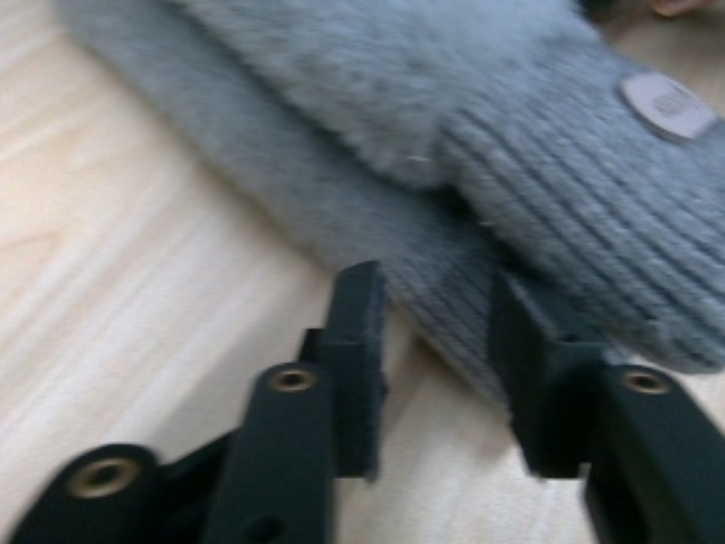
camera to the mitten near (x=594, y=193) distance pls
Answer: roughly 9.8 cm
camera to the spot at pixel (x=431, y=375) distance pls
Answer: roughly 14.3 cm
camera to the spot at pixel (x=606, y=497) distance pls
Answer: roughly 6.7 cm
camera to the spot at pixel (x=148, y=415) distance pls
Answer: roughly 12.8 cm
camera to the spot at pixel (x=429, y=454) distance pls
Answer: roughly 13.4 cm
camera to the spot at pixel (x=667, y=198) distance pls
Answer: roughly 9.7 cm
